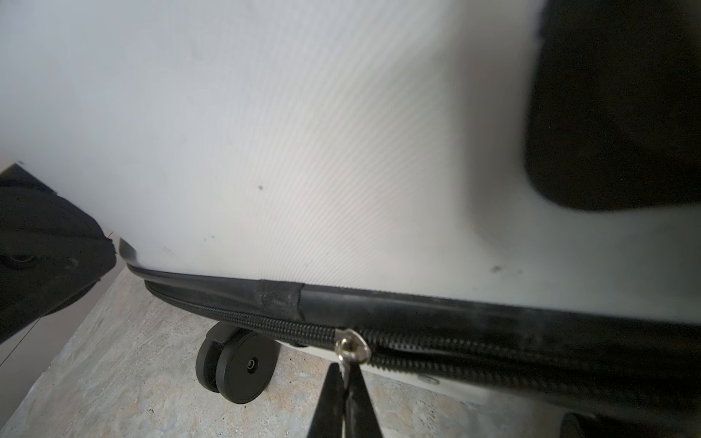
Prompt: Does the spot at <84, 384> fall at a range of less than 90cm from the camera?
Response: Yes

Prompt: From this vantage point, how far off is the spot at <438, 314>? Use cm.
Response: 6.8cm

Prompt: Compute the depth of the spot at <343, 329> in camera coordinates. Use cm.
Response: 8.6cm

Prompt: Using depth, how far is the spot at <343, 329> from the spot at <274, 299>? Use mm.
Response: 28mm

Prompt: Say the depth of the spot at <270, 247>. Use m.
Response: 0.077m

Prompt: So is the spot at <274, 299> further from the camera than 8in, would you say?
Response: No

